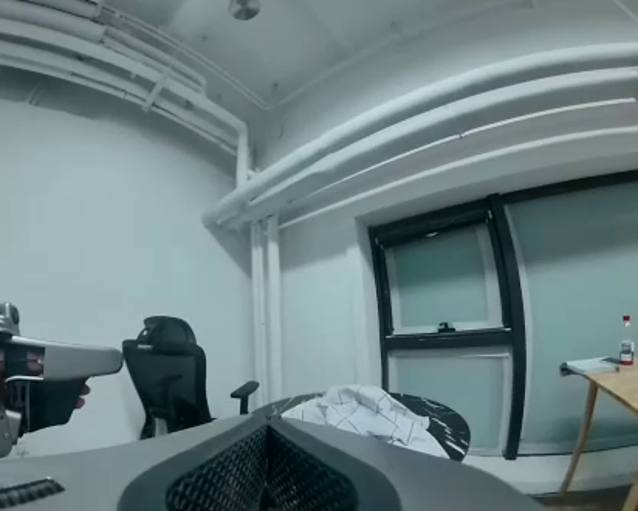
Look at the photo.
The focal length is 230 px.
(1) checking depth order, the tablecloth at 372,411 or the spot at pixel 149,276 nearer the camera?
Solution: The nearer one is the tablecloth at 372,411.
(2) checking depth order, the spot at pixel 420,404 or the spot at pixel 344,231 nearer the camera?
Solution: The nearer one is the spot at pixel 420,404.
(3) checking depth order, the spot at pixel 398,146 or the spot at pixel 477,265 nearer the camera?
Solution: The nearer one is the spot at pixel 398,146.
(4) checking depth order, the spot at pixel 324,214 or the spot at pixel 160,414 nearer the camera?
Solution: The nearer one is the spot at pixel 160,414.
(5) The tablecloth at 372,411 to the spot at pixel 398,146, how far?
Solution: ~1.26 m
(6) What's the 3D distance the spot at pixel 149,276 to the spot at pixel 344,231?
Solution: approx 1.37 m
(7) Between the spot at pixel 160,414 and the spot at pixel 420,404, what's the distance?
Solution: Looks like 1.10 m.
